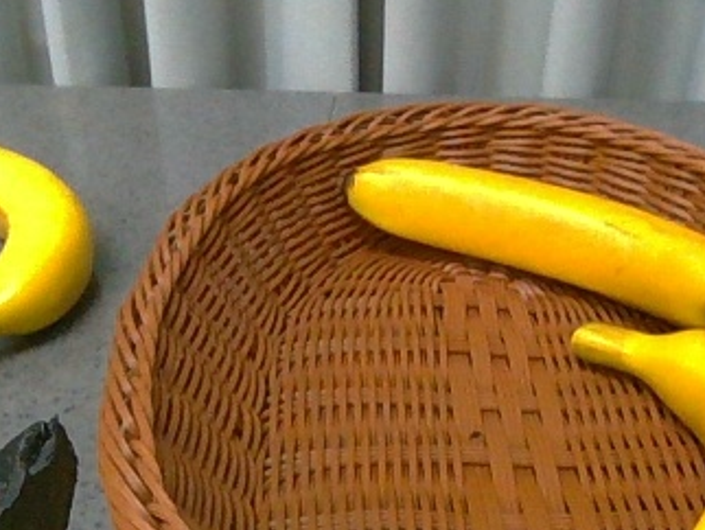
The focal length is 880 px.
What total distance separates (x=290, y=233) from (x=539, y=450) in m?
0.147

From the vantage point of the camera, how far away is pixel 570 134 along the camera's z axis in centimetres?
41.4

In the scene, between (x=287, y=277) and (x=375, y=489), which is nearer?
(x=375, y=489)

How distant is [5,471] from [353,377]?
255 millimetres

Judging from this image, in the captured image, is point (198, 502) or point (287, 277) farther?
point (287, 277)

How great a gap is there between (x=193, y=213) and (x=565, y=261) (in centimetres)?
15.7

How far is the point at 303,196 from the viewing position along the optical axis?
0.396 meters

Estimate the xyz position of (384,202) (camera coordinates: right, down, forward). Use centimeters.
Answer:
(1.4, -2.9, 39.7)

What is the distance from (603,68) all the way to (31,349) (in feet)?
1.500

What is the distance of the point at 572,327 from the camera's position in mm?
369

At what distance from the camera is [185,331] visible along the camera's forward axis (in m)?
0.299

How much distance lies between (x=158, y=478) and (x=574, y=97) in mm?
514

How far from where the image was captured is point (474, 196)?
0.386 metres

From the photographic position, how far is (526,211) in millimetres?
378

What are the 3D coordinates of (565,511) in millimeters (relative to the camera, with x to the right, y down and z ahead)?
(69, 80, 286)

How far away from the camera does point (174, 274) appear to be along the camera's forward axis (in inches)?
11.93

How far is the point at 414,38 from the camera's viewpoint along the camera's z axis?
2.062 ft

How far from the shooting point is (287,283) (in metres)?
0.382

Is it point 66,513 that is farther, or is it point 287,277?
point 287,277

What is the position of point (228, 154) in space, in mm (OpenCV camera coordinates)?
(-77, -69, 541)

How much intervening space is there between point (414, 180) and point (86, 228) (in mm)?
152

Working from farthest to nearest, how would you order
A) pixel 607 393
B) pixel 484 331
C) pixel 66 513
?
pixel 484 331 → pixel 607 393 → pixel 66 513

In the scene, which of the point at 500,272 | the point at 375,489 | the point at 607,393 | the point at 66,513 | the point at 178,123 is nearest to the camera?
the point at 66,513
